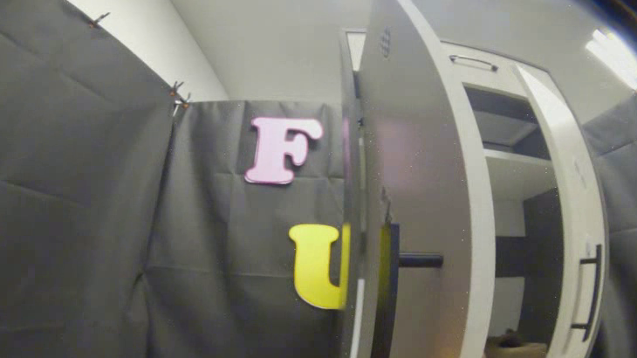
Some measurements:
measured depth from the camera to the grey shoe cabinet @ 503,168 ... 461 mm
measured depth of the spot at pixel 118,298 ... 652 mm
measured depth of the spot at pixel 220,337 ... 804 mm
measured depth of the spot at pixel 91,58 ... 617 mm
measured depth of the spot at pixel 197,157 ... 1101 mm
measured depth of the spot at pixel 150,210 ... 923 mm
